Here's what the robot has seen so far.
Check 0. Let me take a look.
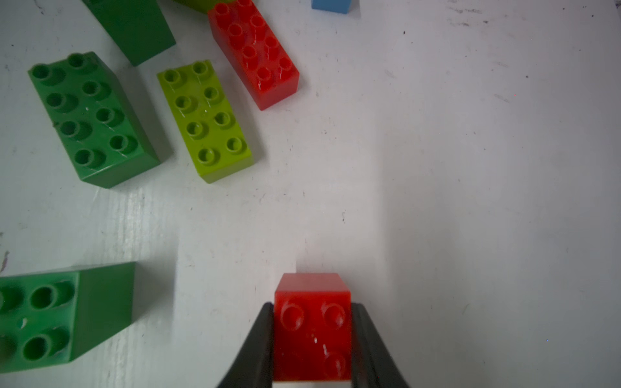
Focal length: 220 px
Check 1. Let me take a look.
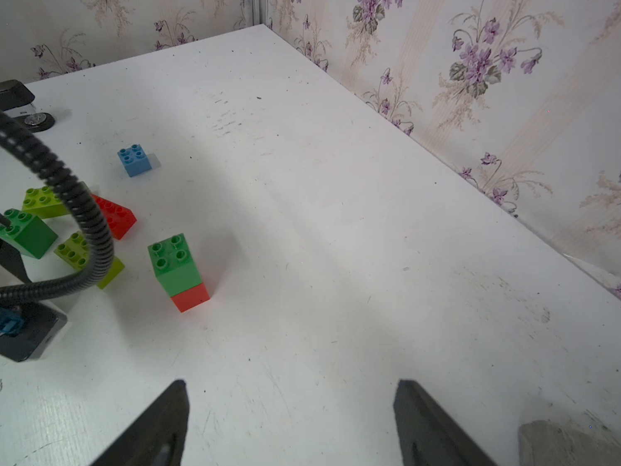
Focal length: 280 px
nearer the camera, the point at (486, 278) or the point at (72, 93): point at (486, 278)
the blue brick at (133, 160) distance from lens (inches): 14
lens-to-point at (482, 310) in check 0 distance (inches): 7
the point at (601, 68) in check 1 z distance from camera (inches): 13
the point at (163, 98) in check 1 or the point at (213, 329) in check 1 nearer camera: point at (213, 329) in check 1
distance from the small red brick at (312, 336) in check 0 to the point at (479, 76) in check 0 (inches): 10
